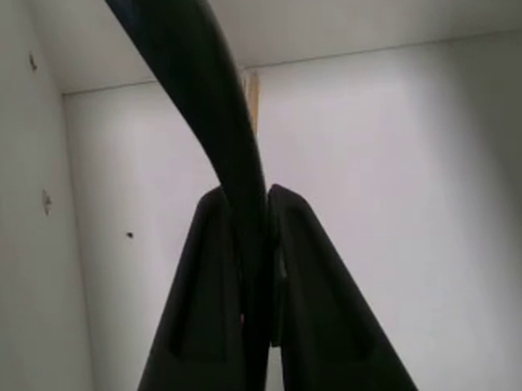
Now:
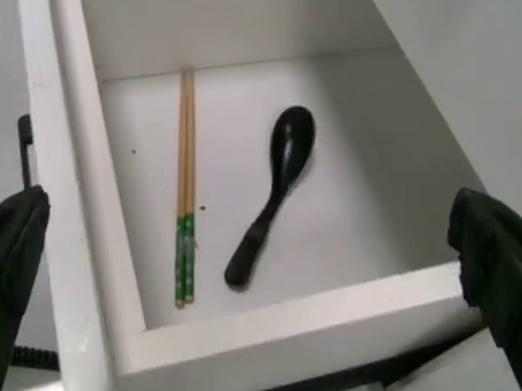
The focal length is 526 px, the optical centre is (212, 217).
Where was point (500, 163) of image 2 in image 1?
out of view
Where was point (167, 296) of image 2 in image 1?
out of view
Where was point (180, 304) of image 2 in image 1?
out of view
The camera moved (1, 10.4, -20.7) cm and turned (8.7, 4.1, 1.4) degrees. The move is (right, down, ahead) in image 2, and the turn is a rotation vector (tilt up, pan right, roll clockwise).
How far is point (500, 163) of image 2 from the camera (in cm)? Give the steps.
Match in image 1: out of view, so can't triangulate
Depth by eye ≈ 22.9 cm
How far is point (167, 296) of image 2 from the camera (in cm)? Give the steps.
Match in image 1: out of view, so can't triangulate
Depth by eye ≈ 39.7 cm
